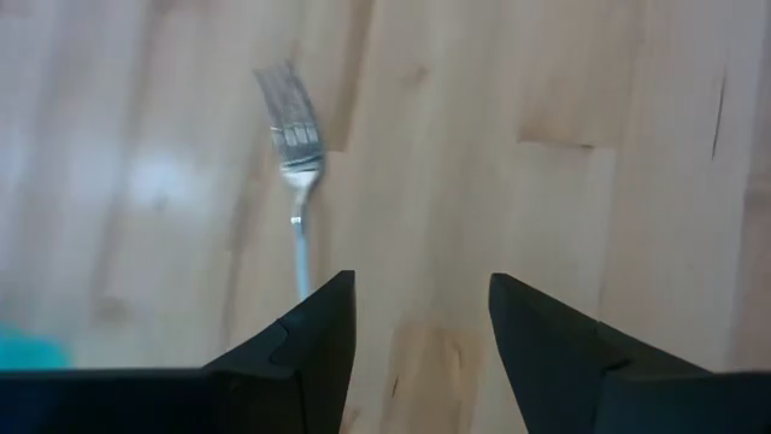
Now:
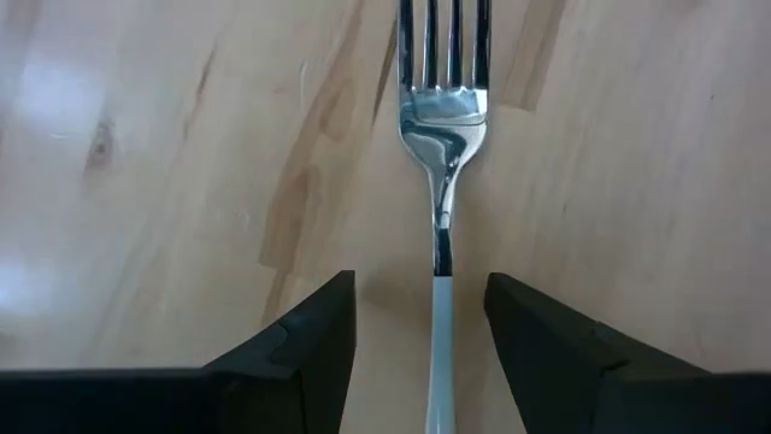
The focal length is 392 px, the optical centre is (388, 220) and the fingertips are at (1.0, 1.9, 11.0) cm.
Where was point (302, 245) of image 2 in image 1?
[243, 236]
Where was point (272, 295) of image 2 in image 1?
[232, 267]
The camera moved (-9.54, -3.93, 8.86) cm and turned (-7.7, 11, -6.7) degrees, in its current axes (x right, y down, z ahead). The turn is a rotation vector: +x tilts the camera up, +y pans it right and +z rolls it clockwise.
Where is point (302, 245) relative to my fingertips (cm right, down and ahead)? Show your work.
Match in image 1: (243, 236)
Lens distortion: small
With the camera's turn undone = (243, 236) rotated by (7.7, -11, 6.7) degrees = (151, 159)
Disparity in x = 151 - 302 = -151 px
Pixels from centre = 151 - 388 = -237 px
Depth = (focal length × move right - pixels from centre × move ahead) / disparity = (392 × (-9.54) - (-237) × 8.86) / (-151) = (-3739.68 - (-2099.82)) / (-151) = -1639.86 / (-151) = 10.9 cm
Right of the camera = (x - centre x) × depth / focal length = (302 - 388) × 10.9 / 392 = -2.4 cm
Down from the camera = (y - centre y) × depth / focal length = (245 - 220) × 10.9 / 392 = 0.7 cm
Offset = (right, down, depth) - fingertips = (-2.4, 0.7, 10.9) - (1.0, 1.9, 11.0) = (-3.4, -1.2, -0.1) cm
Between the fingers? maybe
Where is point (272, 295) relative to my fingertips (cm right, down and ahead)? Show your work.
Match in image 1: (232, 267)
Lens distortion: small
With the camera's turn undone = (232, 267) rotated by (7.7, -11, 6.7) degrees = (135, 191)
Disparity in x = 135 - 272 = -137 px
Pixels from centre = 135 - 388 = -253 px
Depth = (focal length × move right - pixels from centre × move ahead) / disparity = (392 × (-9.54) - (-253) × 8.86) / (-137) = (-3739.68 - (-2241.58)) / (-137) = -1498.1 / (-137) = 10.9 cm
Right of the camera = (x - centre x) × depth / focal length = (272 - 388) × 10.9 / 392 = -3.2 cm
Down from the camera = (y - centre y) × depth / focal length = (295 - 220) × 10.9 / 392 = 2.1 cm
Offset = (right, down, depth) - fingertips = (-3.2, 2.1, 10.9) - (1.0, 1.9, 11.0) = (-4.2, 0.2, -0.1) cm
Between the fingers? maybe
